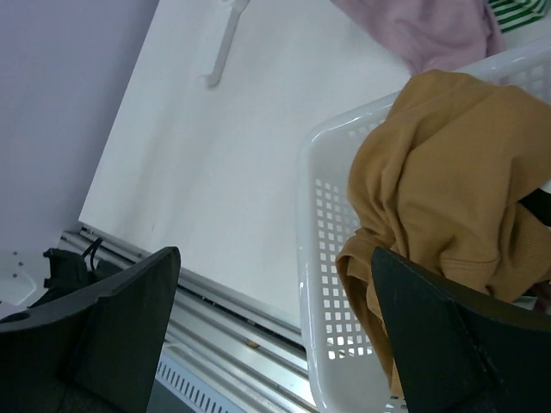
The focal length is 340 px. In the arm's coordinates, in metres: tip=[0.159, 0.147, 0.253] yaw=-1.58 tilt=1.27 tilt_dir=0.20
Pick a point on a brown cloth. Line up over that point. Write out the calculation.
Brown cloth: at (441, 175)
Where the gripper would land: (412, 295)
Gap right in the picture ≈ 0.060 m
Gap up in the picture ≈ 0.062 m
Picture right, in the arm's axes = (cos(yaw), sin(yaw)) = (cos(-1.58), sin(-1.58)) = (-0.009, -1.000)
Picture up, in the arm's axes = (-sin(yaw), cos(yaw)) = (1.000, -0.009)
Move = gap right × picture right + gap up × picture up = 0.060 × (-0.009, -1.000) + 0.062 × (1.000, -0.009) = (0.061, -0.061) m
New position = tip + move = (0.159, 0.147) + (0.061, -0.061) = (0.220, 0.086) m
Distance to move = √(0.061² + (-0.061)²) = 0.086 m
Lined up already (within 0.02 m)? 0.086 ≥ 0.02, so no
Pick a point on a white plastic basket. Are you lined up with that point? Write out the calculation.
White plastic basket: at (347, 378)
Where the gripper would land: (412, 295)
Gap right in the picture ≈ -0.039 m
Gap up in the picture ≈ -0.069 m
Picture right, in the arm's axes = (cos(yaw), sin(yaw)) = (cos(-1.58), sin(-1.58)) = (-0.009, -1.000)
Picture up, in the arm's axes = (-sin(yaw), cos(yaw)) = (1.000, -0.009)
Move = gap right × picture right + gap up × picture up = -0.039 × (-0.009, -1.000) + (-0.069) × (1.000, -0.009) = (-0.069, 0.040) m
New position = tip + move = (0.159, 0.147) + (-0.069, 0.040) = (0.090, 0.187) m
Distance to move = √((-0.069)² + 0.040²) = 0.080 m
Lined up (within 0.02 m)? 0.080 ≥ 0.02, so no
